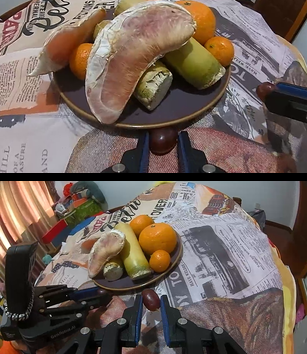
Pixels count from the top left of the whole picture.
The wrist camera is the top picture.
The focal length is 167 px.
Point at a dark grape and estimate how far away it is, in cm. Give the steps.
Pixel: (163, 143)
Endpoints: (163, 127), (163, 155)
Span in pixels = 155 - 127 = 28 px
Actual span ≈ 2.1 cm
Depth = focal length · actual span / span in pixels = 167 · 2.1 / 28 = 12.5 cm
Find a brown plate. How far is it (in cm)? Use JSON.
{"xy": [191, 107], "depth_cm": 13.8}
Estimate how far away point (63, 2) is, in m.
0.301
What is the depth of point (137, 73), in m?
0.115
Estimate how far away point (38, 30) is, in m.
0.198
